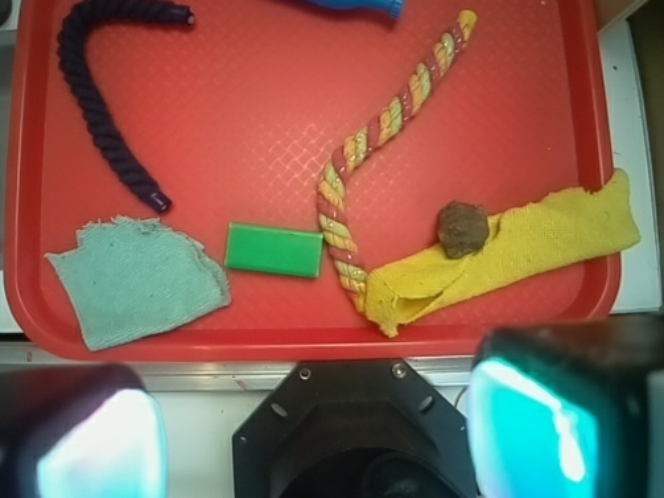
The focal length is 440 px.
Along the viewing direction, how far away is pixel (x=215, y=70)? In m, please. Around 0.29 meters.
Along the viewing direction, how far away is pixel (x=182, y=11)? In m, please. Around 0.28 meters.
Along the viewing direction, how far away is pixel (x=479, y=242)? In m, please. Around 0.28 meters.
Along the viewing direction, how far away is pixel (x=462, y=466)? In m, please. Around 0.26 meters.
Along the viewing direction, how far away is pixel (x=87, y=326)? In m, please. Around 0.27 meters.
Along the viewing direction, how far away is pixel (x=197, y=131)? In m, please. Around 0.29 meters.
